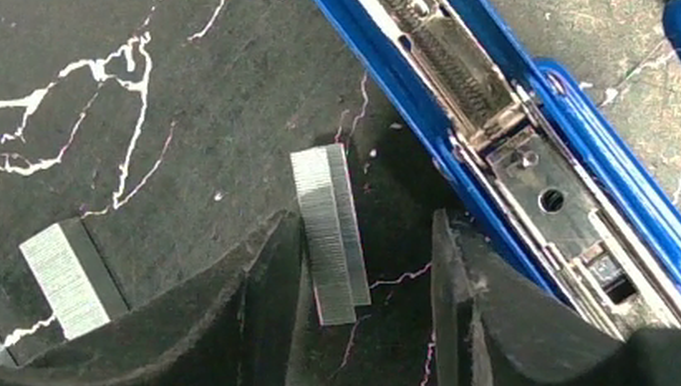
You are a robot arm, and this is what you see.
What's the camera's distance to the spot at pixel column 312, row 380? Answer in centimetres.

16.7 centimetres

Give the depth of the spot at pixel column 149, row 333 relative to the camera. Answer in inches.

3.4 inches

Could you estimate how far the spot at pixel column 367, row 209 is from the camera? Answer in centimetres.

15.7 centimetres

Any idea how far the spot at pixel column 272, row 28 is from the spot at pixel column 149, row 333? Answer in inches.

3.5 inches

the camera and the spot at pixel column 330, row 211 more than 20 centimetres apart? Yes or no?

No

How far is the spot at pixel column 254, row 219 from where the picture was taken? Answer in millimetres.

165 millimetres

